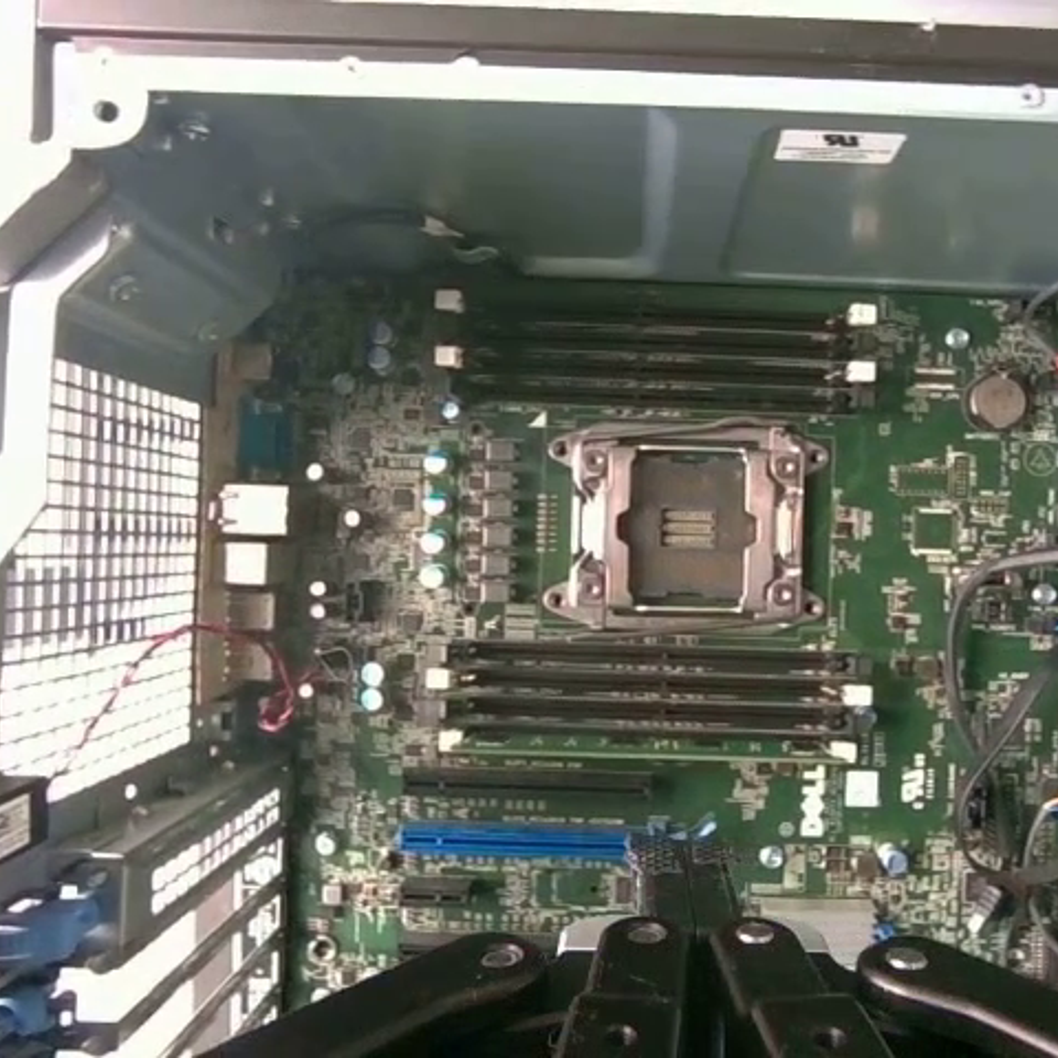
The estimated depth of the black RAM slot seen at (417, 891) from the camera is 0.316 metres.
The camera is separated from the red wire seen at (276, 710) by 0.320 metres.
